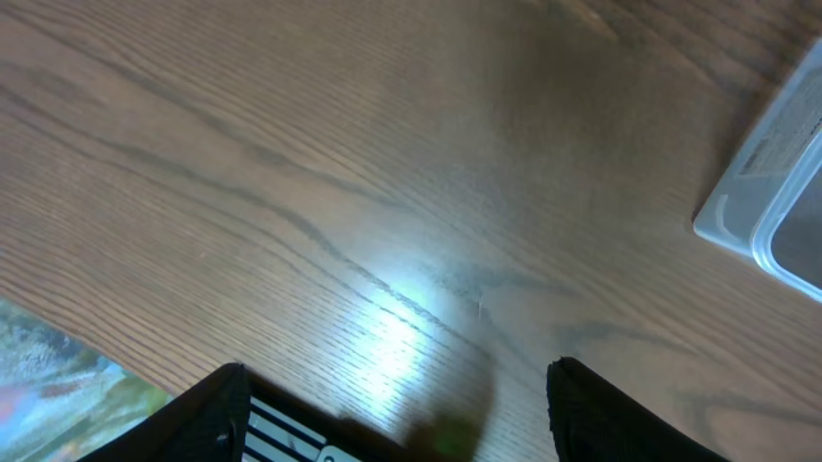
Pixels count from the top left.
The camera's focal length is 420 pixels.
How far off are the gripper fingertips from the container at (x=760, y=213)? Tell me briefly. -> The container at (x=760, y=213) is 0.23 metres away.
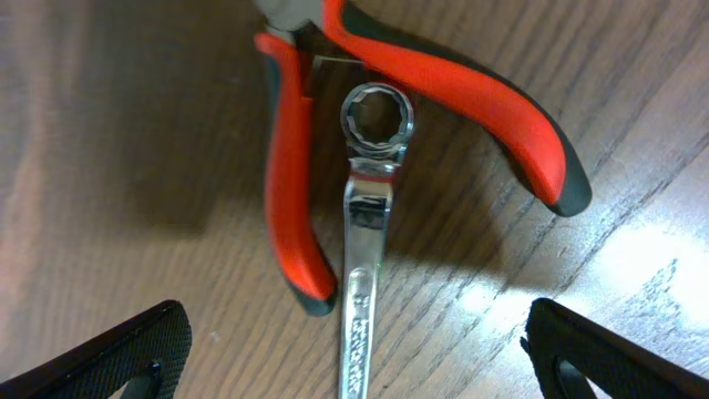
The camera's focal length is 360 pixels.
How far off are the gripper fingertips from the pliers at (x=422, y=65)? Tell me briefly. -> The pliers at (x=422, y=65) is 0.07 metres away.
